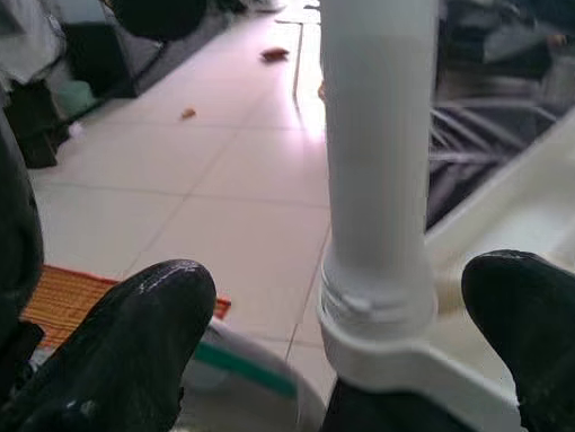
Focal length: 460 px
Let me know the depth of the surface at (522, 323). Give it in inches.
3.2 inches.
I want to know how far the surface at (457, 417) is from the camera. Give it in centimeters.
21.3 centimeters.
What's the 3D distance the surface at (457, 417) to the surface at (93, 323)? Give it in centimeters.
19.6 centimeters.
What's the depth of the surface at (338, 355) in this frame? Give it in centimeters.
23.5 centimeters.
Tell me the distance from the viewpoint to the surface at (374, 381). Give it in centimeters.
22.8 centimeters.
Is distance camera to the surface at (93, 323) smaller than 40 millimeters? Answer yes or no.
No.
